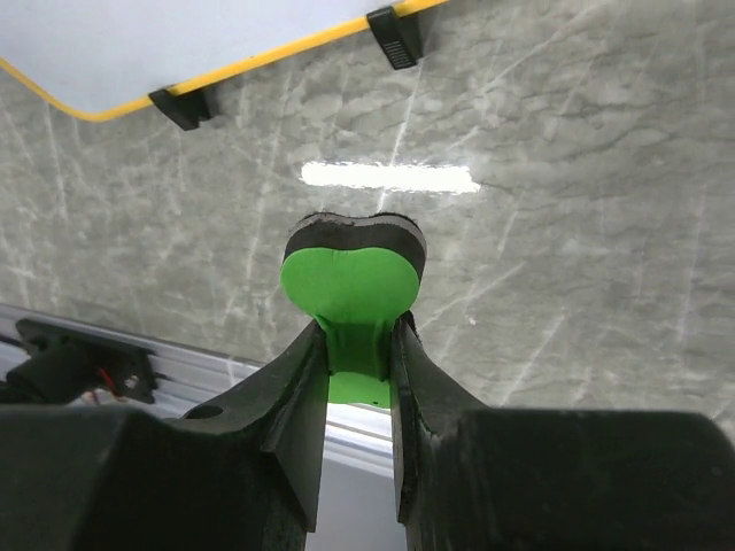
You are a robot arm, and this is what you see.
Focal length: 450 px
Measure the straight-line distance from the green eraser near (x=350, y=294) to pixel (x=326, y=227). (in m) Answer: Somewhere around 0.018 metres.
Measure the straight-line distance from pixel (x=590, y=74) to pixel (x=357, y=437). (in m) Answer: Somewhere around 0.315 metres.
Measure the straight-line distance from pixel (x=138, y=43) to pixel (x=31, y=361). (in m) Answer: Somewhere around 0.374 metres.
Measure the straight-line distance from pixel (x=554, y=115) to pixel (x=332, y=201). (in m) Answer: Somewhere around 0.139 metres.
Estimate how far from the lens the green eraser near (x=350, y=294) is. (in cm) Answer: I'd say 11.7 centimetres.
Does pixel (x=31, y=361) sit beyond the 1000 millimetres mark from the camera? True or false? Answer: false
